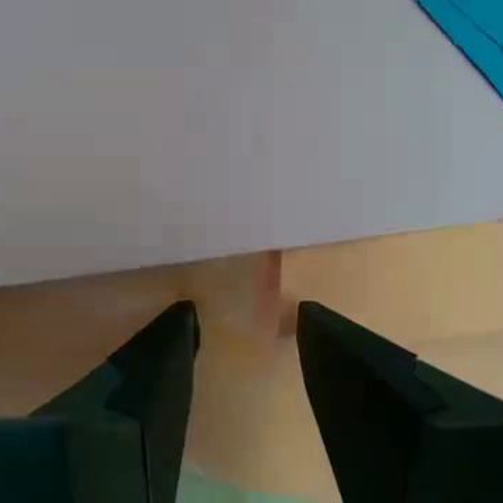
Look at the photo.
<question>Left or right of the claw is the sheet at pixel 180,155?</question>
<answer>left</answer>
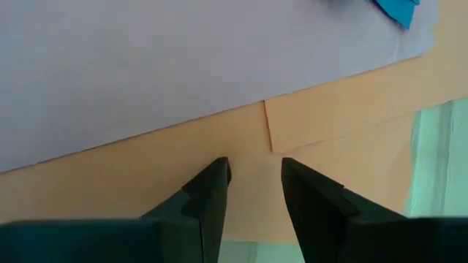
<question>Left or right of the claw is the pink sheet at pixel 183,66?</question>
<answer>left</answer>
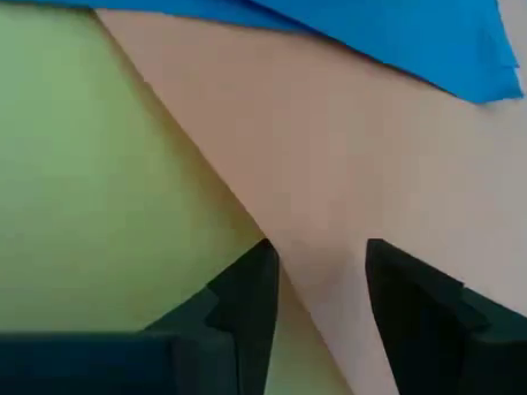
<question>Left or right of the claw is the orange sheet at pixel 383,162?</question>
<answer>right</answer>
